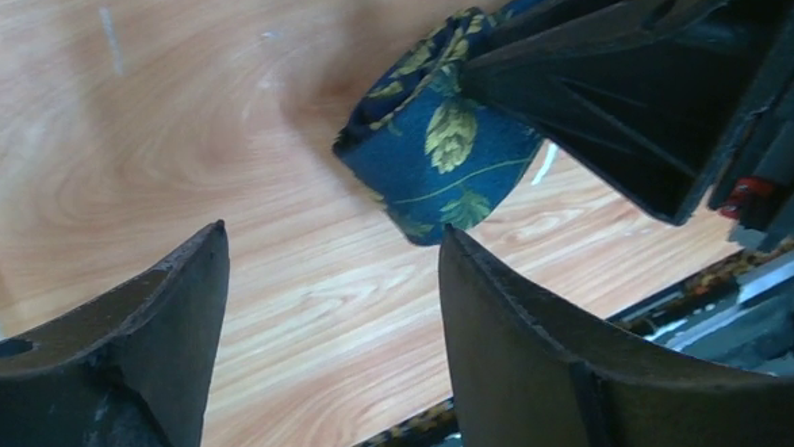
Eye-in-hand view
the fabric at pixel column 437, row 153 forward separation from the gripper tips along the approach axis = 5 centimetres
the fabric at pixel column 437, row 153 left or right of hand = right
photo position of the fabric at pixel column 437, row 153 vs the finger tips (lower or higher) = higher
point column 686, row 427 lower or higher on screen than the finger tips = lower
